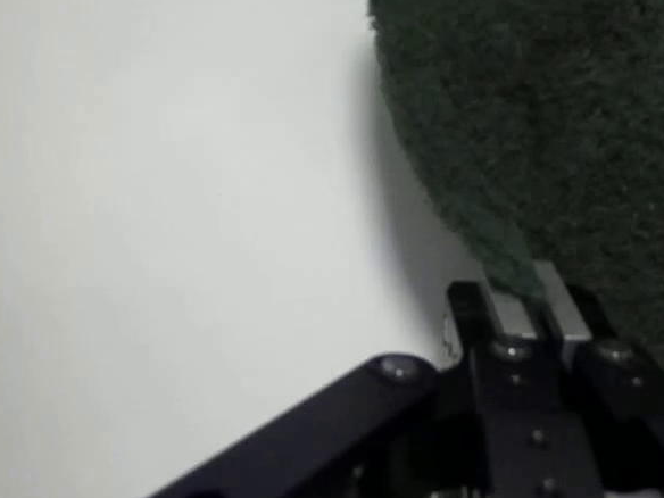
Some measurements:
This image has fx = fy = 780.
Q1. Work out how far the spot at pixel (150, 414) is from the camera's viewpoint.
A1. Approximately 7.9 inches

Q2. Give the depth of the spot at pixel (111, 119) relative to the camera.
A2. Approximately 7.2 inches

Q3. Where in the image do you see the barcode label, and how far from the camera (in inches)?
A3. Not visible

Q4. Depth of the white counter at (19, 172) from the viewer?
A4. Approximately 7.5 inches

